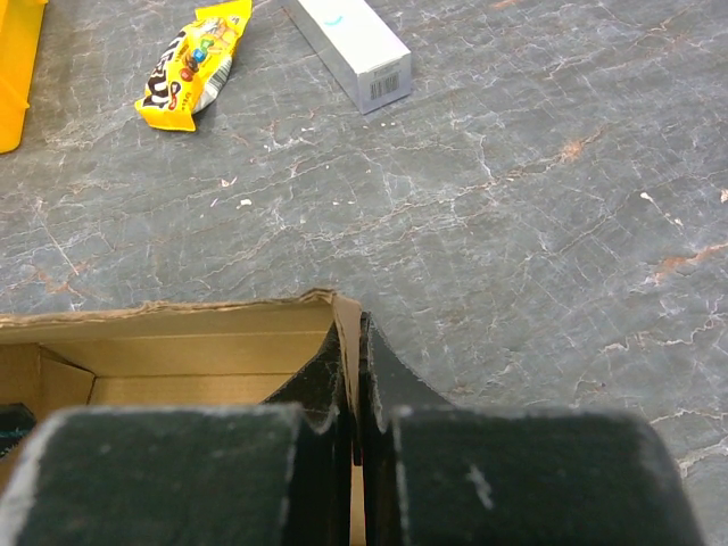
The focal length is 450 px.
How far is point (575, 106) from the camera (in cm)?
32.4
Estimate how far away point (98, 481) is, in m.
0.03
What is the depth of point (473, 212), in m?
0.29
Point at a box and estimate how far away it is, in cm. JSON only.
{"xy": [170, 341], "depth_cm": 23.0}
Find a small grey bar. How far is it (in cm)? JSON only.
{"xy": [352, 46], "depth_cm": 32.0}
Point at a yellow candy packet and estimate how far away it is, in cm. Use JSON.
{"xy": [193, 63], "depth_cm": 35.2}
